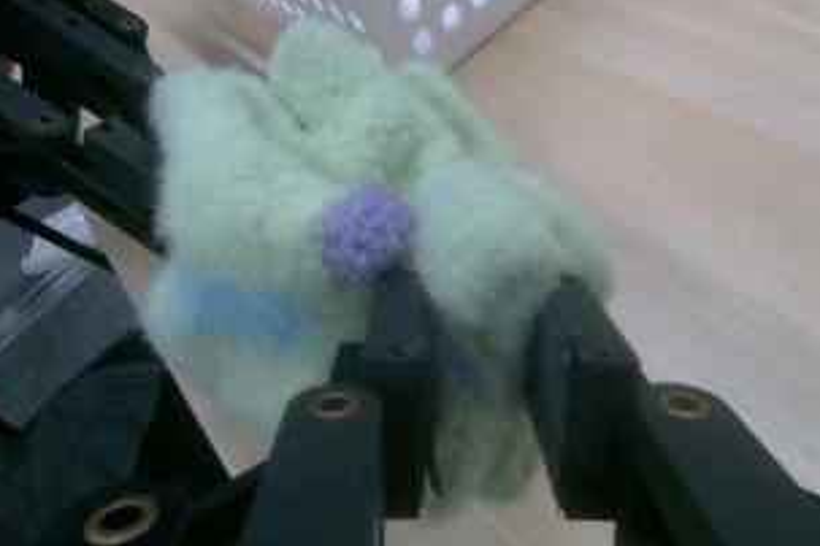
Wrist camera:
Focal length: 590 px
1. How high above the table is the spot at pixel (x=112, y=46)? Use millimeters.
about 88 millimetres
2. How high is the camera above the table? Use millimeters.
about 154 millimetres
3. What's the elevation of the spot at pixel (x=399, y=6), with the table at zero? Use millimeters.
about 42 millimetres
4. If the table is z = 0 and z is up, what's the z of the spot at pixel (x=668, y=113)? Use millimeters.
about 0 millimetres
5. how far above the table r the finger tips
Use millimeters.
about 60 millimetres
